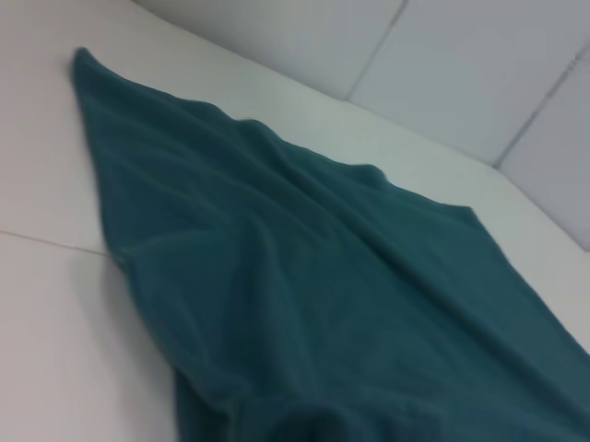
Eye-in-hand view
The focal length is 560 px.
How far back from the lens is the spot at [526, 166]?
1076 mm
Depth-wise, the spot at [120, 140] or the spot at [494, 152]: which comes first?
The spot at [120, 140]
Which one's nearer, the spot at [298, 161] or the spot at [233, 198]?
The spot at [233, 198]
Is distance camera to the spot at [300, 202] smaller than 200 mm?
No
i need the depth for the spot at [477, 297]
527 mm
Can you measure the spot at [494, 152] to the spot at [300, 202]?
740 mm
